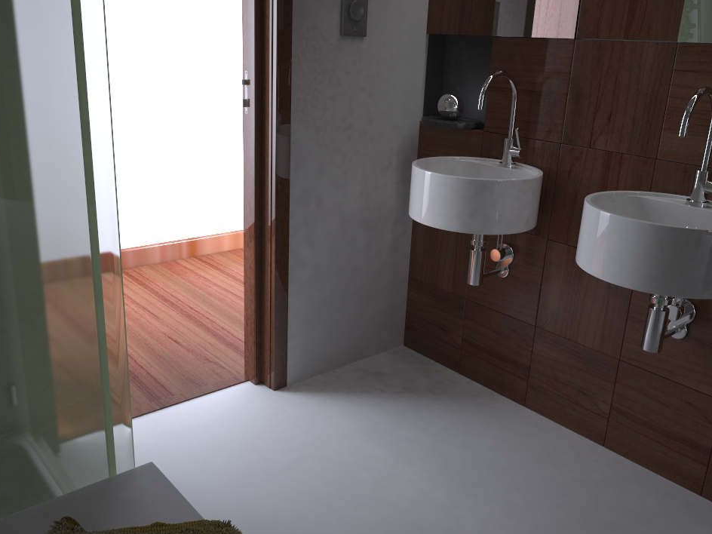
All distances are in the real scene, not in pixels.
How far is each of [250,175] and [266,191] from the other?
8 centimetres

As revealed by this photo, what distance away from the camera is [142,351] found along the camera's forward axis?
8.89 feet

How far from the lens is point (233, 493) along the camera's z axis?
6.24 ft

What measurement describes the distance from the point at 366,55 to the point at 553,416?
142 centimetres

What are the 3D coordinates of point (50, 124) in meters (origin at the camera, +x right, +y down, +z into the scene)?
(-0.46, -0.22, 1.01)

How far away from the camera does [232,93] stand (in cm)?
378

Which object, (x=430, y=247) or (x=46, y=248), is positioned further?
(x=430, y=247)

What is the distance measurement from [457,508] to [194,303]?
177 centimetres

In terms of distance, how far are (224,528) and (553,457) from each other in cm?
136

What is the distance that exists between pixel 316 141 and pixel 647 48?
106 cm

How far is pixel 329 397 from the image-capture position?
243 centimetres

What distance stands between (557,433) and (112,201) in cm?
173

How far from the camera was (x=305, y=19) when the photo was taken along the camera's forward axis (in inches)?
83.4

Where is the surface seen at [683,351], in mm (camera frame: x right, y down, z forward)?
(953, 244, 1939)

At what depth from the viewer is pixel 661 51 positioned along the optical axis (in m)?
1.83

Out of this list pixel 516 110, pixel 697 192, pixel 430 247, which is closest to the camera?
pixel 697 192

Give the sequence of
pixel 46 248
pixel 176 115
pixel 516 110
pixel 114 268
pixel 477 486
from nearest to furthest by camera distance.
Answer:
1. pixel 46 248
2. pixel 114 268
3. pixel 477 486
4. pixel 516 110
5. pixel 176 115

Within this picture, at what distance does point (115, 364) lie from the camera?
119cm

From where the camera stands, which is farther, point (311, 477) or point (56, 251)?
point (311, 477)

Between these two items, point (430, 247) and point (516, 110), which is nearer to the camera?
point (516, 110)

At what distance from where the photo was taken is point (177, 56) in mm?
3516

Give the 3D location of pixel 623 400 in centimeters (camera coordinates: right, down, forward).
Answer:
(85, 42, 212)

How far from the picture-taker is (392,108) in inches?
96.9
